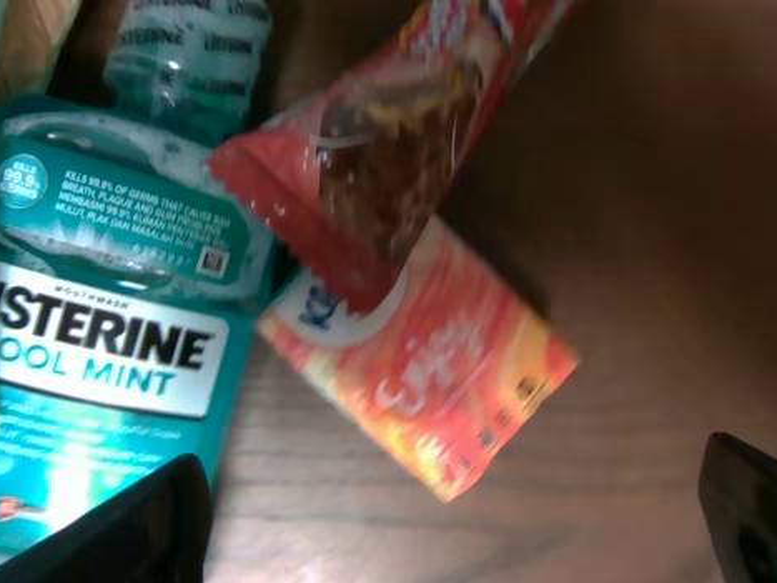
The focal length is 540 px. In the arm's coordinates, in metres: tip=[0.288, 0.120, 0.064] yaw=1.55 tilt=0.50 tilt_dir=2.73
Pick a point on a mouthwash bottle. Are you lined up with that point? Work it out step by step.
Mouthwash bottle: at (95, 333)
Where the gripper would land: (402, 436)
Gap right in the picture ≈ -0.071 m
Gap up in the picture ≈ 0.028 m
Picture right, in the arm's axes = (cos(yaw), sin(yaw)) = (cos(1.55), sin(1.55)) = (0.021, 1.000)
Picture up, in the arm's axes = (-sin(yaw), cos(yaw)) = (-1.000, 0.021)
Move = gap right * picture right + gap up * picture up = -0.071 * (0.021, 1.000) + 0.028 * (-1.000, 0.021) = (-0.029, -0.070) m
Goal = tip + move = (0.288, 0.120) + (-0.029, -0.070) = (0.259, 0.050) m
Distance to move = sqrt((-0.029)^2 + (-0.070)^2) = 0.076 m
Lined up (within 0.02 m)? 0.076 >= 0.02, so no
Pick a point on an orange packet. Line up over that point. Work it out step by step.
Orange packet: at (430, 375)
Where the gripper would land: (402, 436)
Gap right in the picture ≈ 0.007 m
Gap up in the picture ≈ 0.016 m
Picture right, in the arm's axes = (cos(yaw), sin(yaw)) = (cos(1.55), sin(1.55)) = (0.021, 1.000)
Picture up, in the arm's axes = (-sin(yaw), cos(yaw)) = (-1.000, 0.021)
Move = gap right * picture right + gap up * picture up = 0.007 * (0.021, 1.000) + 0.016 * (-1.000, 0.021) = (-0.016, 0.007) m
Goal = tip + move = (0.288, 0.120) + (-0.016, 0.007) = (0.272, 0.127) m
Distance to move = sqrt((-0.016)^2 + 0.007^2) = 0.017 m
Already lined up (within 0.02 m)? 0.017 < 0.02, so yes
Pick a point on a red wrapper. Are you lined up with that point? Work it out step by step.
Red wrapper: at (361, 167)
Where the gripper would land: (402, 436)
Gap right in the picture ≈ -0.012 m
Gap up in the picture ≈ 0.067 m
Picture right, in the arm's axes = (cos(yaw), sin(yaw)) = (cos(1.55), sin(1.55)) = (0.021, 1.000)
Picture up, in the arm's axes = (-sin(yaw), cos(yaw)) = (-1.000, 0.021)
Move = gap right * picture right + gap up * picture up = -0.012 * (0.021, 1.000) + 0.067 * (-1.000, 0.021) = (-0.067, -0.011) m
Goal = tip + move = (0.288, 0.120) + (-0.067, -0.011) = (0.221, 0.109) m
Distance to move = sqrt((-0.067)^2 + (-0.011)^2) = 0.068 m
Lined up (within 0.02 m)? 0.068 >= 0.02, so no
